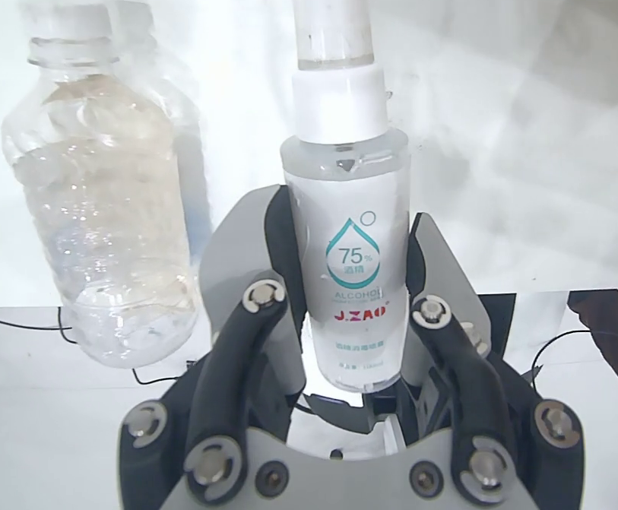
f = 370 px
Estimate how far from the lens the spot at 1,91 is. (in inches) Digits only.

7.3

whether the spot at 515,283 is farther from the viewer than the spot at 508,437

Yes.

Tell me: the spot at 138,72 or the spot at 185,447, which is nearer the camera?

spot at 185,447

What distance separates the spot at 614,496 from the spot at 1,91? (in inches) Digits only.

152.2

